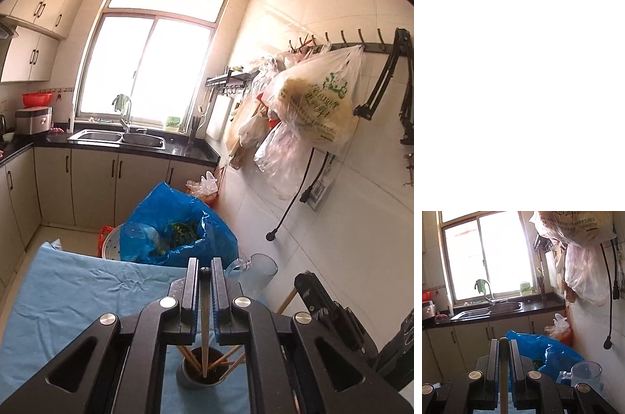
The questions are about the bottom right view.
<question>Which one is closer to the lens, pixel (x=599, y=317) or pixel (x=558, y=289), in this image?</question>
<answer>Pixel (x=599, y=317)</answer>
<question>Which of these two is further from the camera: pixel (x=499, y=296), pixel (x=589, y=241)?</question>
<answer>Pixel (x=499, y=296)</answer>
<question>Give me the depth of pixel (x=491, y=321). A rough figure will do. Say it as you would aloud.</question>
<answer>One hundred forty-two centimetres</answer>
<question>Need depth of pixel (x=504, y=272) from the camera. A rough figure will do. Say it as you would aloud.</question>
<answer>One hundred ninety-six centimetres</answer>
